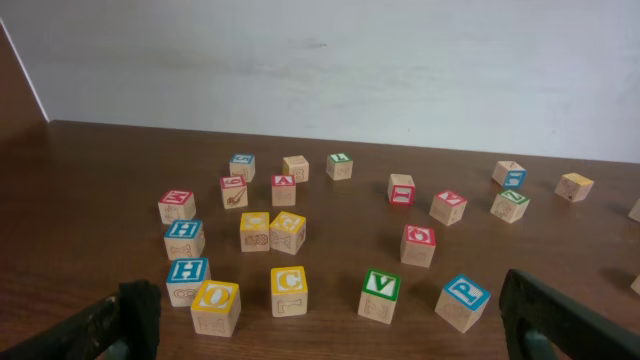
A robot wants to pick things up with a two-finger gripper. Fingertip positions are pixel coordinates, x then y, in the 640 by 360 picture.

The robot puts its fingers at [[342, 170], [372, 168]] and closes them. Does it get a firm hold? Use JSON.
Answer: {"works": false, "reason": "finger_hits_object"}

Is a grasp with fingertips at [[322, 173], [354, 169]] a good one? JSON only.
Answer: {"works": true}

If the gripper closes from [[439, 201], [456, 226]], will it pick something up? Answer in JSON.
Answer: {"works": true}

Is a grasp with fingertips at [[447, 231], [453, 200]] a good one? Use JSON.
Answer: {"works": true}

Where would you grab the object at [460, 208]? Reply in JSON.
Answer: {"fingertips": [[423, 205], [470, 219]]}

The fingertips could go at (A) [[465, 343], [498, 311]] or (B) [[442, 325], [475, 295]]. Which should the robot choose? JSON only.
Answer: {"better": "B", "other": "slips"}

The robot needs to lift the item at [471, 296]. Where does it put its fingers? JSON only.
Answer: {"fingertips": [[419, 319], [495, 303]]}

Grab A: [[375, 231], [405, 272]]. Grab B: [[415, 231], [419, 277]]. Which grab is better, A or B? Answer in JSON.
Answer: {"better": "B", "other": "slips"}

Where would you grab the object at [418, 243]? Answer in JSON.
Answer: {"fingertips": [[390, 247], [439, 255]]}

